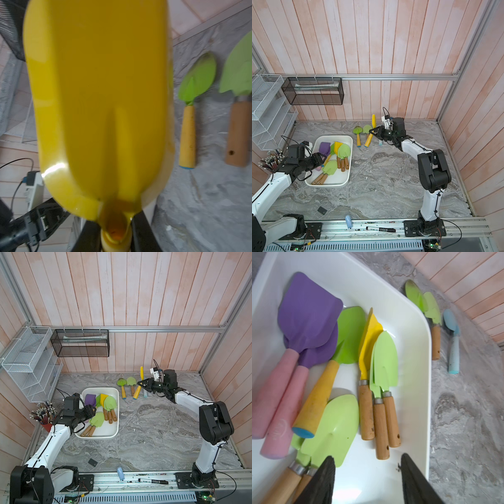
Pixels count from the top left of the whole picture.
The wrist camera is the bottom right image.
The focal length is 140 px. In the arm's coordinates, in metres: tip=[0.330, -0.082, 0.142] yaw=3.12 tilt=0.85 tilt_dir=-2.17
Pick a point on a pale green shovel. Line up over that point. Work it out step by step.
Pale green shovel: at (331, 426)
Spot straight below the gripper: (325, 437)
Offset right in the image ~ 0.008 m
Offset up in the image ~ 0.012 m
Image right, in the arm's axes = (cos(yaw), sin(yaw)) = (cos(3.12), sin(3.12)) = (-1.000, 0.022)
Image up, in the arm's axes = (-sin(yaw), cos(yaw)) = (-0.022, -1.000)
Move = offset right * image right + offset up * image up = 0.008 * (-1.000, 0.022) + 0.012 * (-0.022, -1.000) = (-0.008, -0.012) m
Target = tip + move = (0.330, -0.082) + (-0.008, -0.012) = (0.322, -0.094) m
Length of the move = sqrt((-0.008)**2 + (-0.012)**2) = 0.014 m
Already lined up (within 0.02 m)? 0.014 < 0.02, so yes
